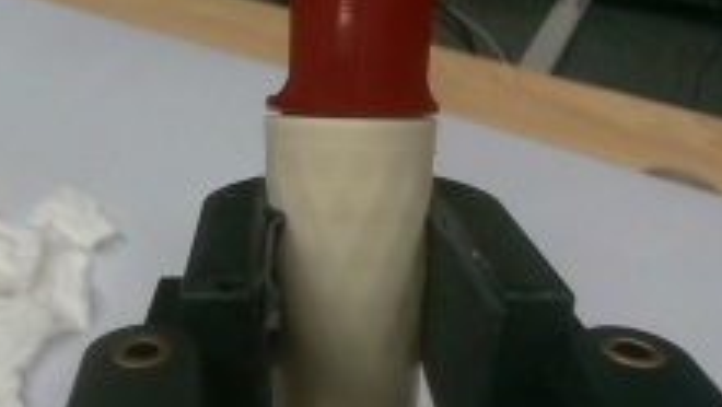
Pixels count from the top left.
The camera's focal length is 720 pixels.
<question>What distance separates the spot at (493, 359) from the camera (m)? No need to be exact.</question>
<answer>0.07 m</answer>
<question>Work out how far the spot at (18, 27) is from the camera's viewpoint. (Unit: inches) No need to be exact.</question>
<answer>18 in</answer>
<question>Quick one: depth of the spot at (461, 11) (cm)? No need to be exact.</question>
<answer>176 cm</answer>
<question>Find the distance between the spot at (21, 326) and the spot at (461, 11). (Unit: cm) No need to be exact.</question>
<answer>160 cm</answer>
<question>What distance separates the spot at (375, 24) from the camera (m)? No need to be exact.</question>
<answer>0.08 m</answer>
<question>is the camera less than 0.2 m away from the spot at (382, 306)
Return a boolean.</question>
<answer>true</answer>
